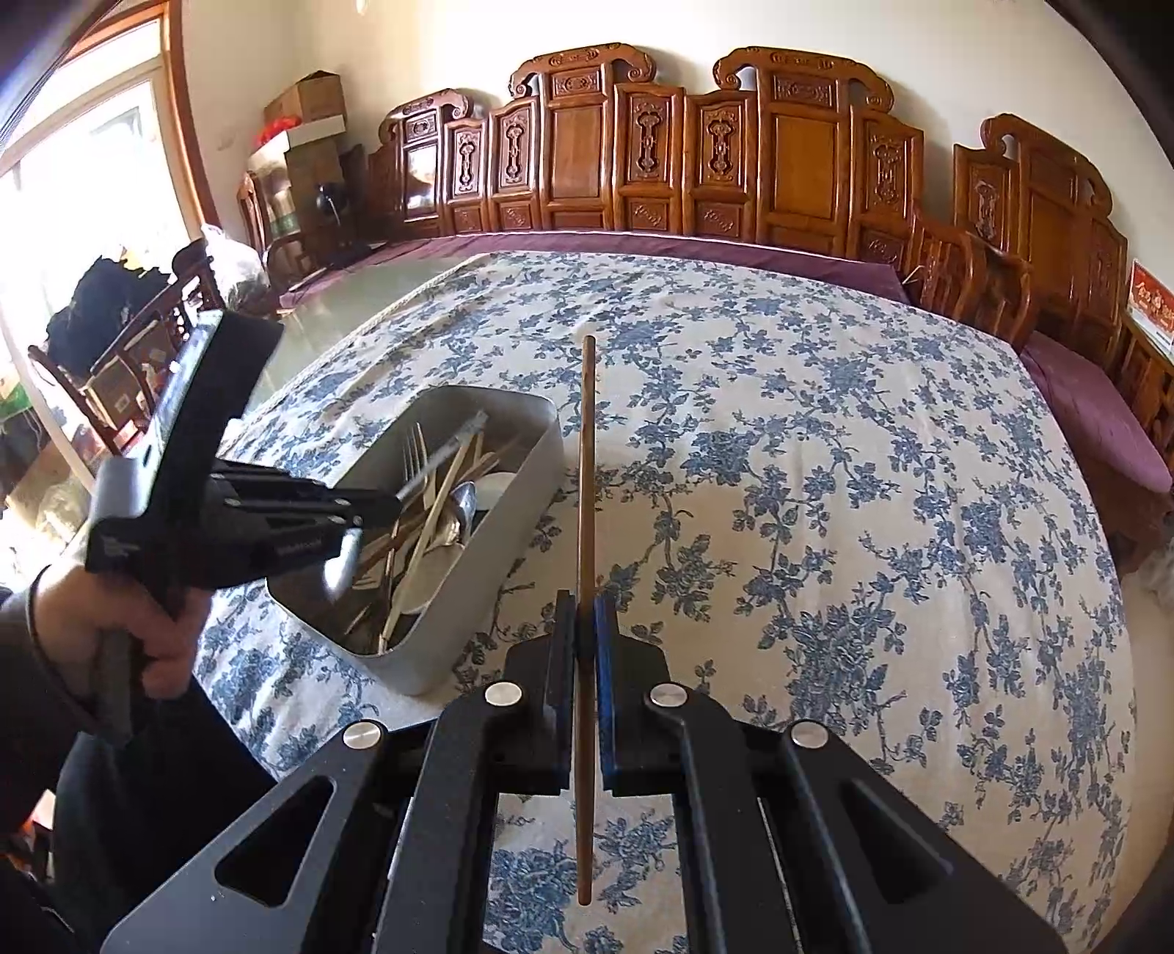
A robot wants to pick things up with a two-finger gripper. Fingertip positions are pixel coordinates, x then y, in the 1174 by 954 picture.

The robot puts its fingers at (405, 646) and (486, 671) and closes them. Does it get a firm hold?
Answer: No

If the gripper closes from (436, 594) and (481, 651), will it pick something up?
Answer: Yes

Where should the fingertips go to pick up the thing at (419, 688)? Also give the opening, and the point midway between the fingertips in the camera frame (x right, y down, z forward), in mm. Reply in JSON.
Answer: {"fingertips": [[426, 597], [482, 663]], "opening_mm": 55, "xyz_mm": [-69, 70, 225]}

